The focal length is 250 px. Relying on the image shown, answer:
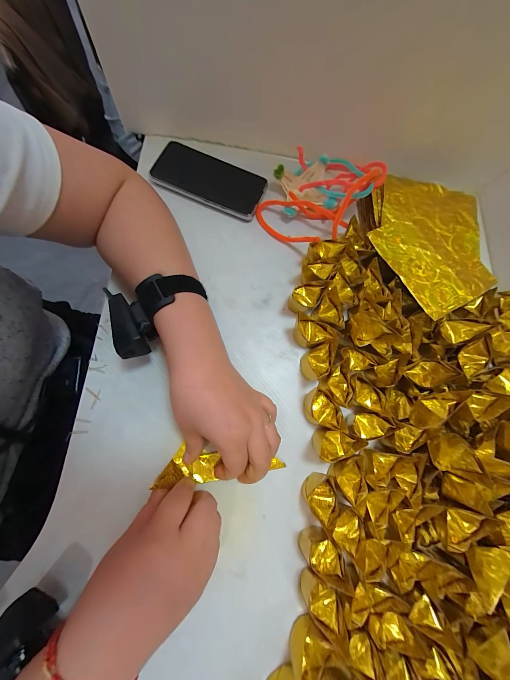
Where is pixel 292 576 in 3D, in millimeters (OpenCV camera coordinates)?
(40, 252, 271)

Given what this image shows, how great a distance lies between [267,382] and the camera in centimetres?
32.4

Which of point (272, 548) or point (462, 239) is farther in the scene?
point (462, 239)

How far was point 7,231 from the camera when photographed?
0.756 ft

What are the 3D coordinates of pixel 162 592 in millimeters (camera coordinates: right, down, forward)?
(-71, 194, 196)

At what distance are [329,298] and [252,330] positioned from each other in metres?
0.109

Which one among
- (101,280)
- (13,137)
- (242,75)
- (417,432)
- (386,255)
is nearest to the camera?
(13,137)

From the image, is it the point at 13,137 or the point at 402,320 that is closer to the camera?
the point at 13,137

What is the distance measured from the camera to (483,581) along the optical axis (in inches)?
9.36

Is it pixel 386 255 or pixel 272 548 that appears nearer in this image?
pixel 272 548

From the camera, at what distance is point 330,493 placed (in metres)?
0.281

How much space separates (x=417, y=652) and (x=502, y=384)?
279 millimetres

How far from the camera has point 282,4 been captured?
118 millimetres

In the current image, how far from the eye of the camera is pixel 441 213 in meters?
0.373

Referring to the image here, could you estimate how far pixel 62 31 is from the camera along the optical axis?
0.606m

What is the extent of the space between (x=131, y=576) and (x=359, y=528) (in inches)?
8.79

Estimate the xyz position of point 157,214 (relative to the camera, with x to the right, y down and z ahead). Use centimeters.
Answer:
(-10.8, -13.9, 28.3)

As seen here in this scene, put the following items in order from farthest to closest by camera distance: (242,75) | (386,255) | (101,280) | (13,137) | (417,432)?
(101,280) → (386,255) → (417,432) → (242,75) → (13,137)

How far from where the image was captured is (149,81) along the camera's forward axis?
1.015 ft

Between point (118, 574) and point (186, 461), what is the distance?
10.2 centimetres

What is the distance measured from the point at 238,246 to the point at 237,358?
0.543 feet

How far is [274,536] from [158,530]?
137 mm

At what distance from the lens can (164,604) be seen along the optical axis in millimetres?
196
